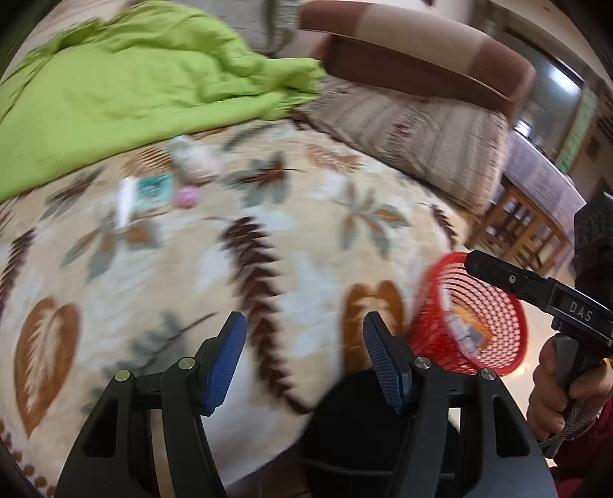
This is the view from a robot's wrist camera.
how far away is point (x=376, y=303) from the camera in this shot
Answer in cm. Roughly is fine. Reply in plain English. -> From where the picture was taken, point (x=376, y=303) is about 25 centimetres away.
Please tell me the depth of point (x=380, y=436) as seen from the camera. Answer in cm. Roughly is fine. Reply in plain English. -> The depth of point (x=380, y=436) is 15 centimetres.
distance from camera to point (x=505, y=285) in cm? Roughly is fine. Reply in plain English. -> Along the camera's viewing axis, point (x=505, y=285) is 12 centimetres out.
